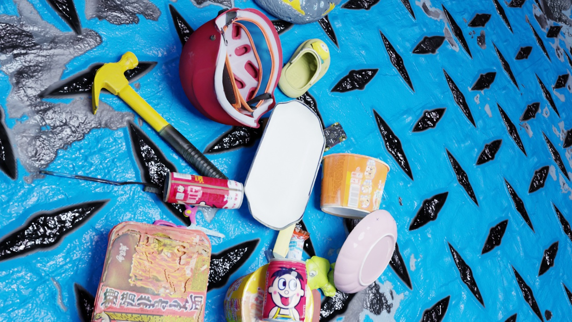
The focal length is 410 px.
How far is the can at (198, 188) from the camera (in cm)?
72.7
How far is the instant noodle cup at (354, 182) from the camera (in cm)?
88.2
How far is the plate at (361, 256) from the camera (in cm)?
84.5
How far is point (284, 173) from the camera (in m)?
0.807
